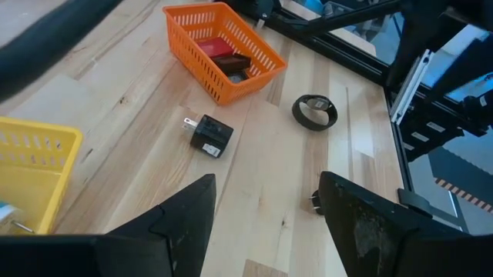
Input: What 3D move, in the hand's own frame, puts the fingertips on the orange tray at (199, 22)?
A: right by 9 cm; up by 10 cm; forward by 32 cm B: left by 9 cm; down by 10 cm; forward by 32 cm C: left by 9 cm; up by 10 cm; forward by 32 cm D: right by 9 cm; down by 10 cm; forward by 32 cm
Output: C: left by 9 cm; up by 10 cm; forward by 32 cm
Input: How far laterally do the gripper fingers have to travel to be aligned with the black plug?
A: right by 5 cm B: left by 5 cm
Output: B: left by 5 cm
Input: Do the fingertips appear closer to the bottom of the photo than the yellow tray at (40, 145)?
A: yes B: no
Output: A: yes
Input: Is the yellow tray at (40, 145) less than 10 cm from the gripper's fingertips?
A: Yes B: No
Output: B: No
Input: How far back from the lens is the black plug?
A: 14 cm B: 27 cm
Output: B: 27 cm
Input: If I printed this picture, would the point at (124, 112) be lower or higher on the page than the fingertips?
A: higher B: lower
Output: A: higher
